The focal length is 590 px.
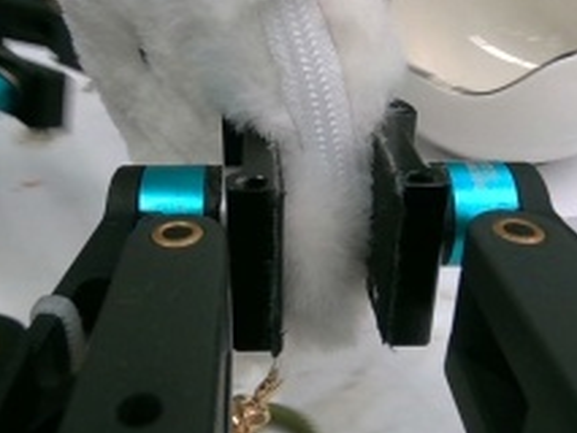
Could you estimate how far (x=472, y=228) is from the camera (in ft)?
0.256

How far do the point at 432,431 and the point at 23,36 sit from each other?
23.6 cm

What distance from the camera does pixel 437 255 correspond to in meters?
0.092

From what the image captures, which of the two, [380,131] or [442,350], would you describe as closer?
[380,131]

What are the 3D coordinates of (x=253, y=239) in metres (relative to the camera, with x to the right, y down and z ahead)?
(-0.005, 0.003, 0.090)

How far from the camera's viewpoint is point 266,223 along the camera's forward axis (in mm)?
89

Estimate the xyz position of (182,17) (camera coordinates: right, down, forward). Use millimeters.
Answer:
(-18, -35, 100)

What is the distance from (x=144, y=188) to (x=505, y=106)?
0.648 ft

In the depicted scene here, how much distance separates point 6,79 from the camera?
209mm

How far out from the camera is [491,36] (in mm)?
335

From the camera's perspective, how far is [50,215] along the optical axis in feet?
1.043

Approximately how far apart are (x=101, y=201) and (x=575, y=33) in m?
0.274

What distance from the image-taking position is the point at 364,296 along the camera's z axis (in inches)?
4.67

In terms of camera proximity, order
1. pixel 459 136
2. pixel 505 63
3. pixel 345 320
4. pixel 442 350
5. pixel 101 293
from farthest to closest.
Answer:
pixel 505 63 → pixel 459 136 → pixel 442 350 → pixel 345 320 → pixel 101 293

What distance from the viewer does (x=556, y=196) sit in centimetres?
28.3

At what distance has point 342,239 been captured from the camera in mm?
111

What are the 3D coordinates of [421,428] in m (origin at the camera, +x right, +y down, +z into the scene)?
(0.047, 0.075, 0.215)

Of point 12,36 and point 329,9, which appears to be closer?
point 329,9

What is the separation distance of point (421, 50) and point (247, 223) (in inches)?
10.17

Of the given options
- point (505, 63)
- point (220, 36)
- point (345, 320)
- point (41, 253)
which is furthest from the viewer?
point (505, 63)
